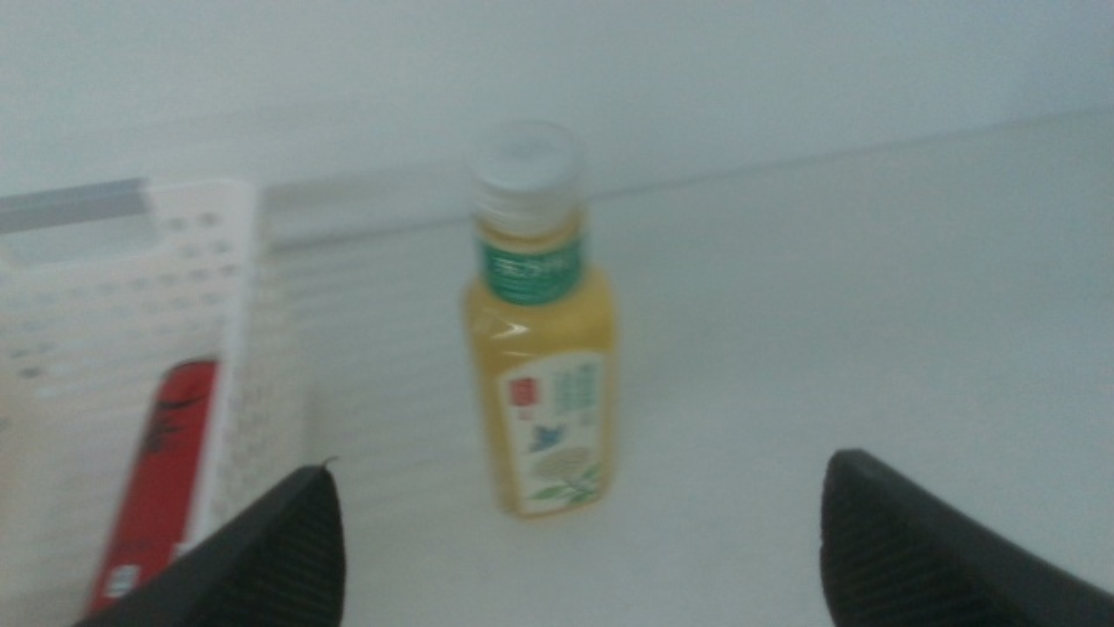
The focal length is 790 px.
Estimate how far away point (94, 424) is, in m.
0.455
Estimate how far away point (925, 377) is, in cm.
45.7
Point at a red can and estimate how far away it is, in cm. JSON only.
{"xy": [159, 479], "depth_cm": 35.7}
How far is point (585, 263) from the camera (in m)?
0.300
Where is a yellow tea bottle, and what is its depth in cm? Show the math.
Location: (542, 340)
Edge pixels: (465, 331), (614, 303)
Span in the image = sqrt((614 - 465)^2 + (331 - 303)^2) = 152 px
Physical span: about 6.0 cm
Depth = focal length * physical span / span in the image = 790 * 6.0 / 152 = 31.2 cm
